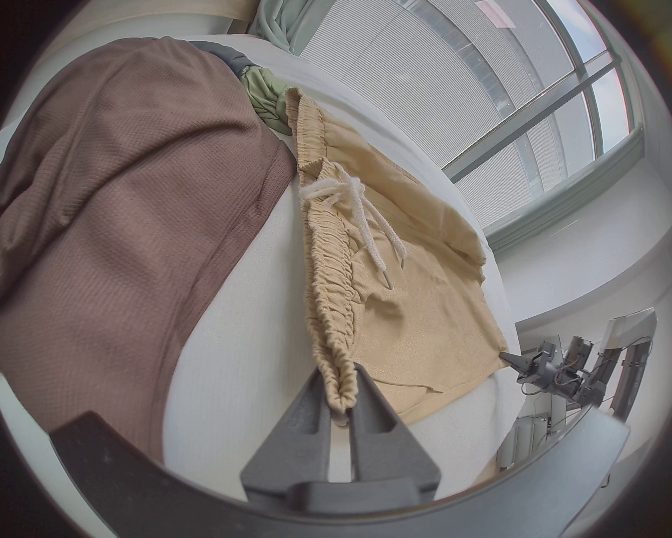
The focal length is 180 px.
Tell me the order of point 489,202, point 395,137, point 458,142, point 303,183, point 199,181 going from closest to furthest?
point 199,181 → point 303,183 → point 395,137 → point 458,142 → point 489,202

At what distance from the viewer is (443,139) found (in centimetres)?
100.1

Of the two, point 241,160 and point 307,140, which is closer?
point 241,160

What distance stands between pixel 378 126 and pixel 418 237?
463 mm

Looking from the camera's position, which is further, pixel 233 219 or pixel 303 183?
pixel 303 183

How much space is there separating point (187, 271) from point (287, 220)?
0.089 meters

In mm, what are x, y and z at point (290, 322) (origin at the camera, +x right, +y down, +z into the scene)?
(-30, 35, 115)

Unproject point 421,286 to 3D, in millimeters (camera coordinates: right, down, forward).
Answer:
(103, 21, 205)

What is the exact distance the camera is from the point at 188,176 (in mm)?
86

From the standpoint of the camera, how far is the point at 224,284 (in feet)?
0.337

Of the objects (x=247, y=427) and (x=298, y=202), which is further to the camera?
(x=298, y=202)

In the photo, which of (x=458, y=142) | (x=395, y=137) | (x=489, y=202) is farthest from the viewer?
(x=489, y=202)

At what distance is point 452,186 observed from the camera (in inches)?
39.11

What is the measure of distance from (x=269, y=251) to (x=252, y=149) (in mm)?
90

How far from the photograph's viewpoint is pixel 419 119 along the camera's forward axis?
918 mm

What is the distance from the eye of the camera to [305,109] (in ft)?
0.560

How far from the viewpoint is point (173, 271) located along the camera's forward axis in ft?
0.244

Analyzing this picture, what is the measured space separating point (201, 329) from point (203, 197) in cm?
8.1

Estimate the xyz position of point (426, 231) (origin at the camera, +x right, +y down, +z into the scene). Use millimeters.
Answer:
(126, -52, 233)

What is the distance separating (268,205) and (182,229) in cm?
7.2

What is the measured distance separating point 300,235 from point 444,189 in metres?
0.794

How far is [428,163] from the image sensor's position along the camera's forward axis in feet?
2.598

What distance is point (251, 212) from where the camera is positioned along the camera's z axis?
0.129m
